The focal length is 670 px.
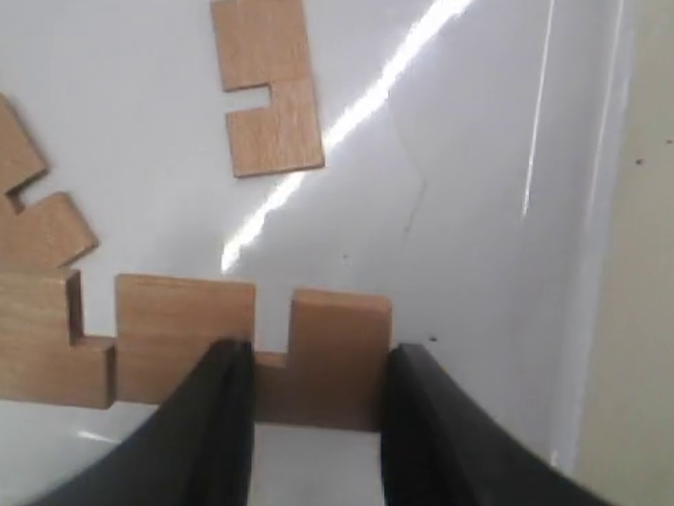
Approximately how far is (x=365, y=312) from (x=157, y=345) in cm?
3.8

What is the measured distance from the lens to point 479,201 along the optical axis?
182 mm

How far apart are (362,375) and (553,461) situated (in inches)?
3.42

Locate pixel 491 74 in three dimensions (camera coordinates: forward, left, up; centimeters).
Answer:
(18.1, -4.1, 4.8)

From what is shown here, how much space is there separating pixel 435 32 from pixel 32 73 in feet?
0.365

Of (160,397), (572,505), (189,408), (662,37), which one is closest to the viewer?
(572,505)

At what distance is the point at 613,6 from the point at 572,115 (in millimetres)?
30

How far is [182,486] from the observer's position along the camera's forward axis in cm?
7.1

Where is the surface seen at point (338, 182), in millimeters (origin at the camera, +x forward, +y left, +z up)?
(183, 0, 19)

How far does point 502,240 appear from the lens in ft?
0.596

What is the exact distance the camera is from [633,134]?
17.9 cm

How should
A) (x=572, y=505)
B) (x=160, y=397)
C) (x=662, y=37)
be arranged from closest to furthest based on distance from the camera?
(x=572, y=505) → (x=160, y=397) → (x=662, y=37)

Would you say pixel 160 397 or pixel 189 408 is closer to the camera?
pixel 189 408

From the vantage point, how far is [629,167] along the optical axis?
0.179 meters

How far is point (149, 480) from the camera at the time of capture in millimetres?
72

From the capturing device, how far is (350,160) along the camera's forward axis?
0.600 feet

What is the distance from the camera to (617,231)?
0.180 m

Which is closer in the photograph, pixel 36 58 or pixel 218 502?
pixel 218 502

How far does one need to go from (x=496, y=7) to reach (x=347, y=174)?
0.059 m

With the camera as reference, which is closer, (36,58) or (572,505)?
(572,505)

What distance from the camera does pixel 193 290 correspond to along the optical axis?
0.118 metres

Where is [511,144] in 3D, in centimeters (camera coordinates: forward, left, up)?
(18.1, -4.7, 2.9)

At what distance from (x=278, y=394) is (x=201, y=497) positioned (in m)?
0.049
